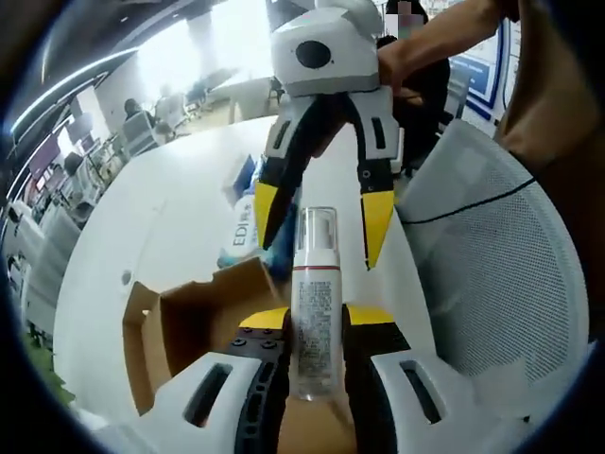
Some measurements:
Question: What's nearer the camera in this picture, the pump bottle at column 314, row 302 or the spot at pixel column 309, row 230?
1) the spot at pixel column 309, row 230 2) the pump bottle at column 314, row 302
Answer: 2

Question: Taking the spot at pixel column 333, row 264 as the reference, how far behind it is the spot at pixel column 469, row 234 in depth?
1) 6.9 cm 2) 10.2 cm
Answer: 2

Question: Find the distance between the pump bottle at column 314, row 302 and the spot at pixel column 360, row 58.
1) 5.4 cm 2) 15.2 cm 3) 25.4 cm 4) 9.1 cm
Answer: 2

Question: Report the depth value at the spot at pixel column 203, row 241.
1) 21.8 cm 2) 13.5 cm 3) 35.2 cm 4) 8.3 cm
Answer: 3

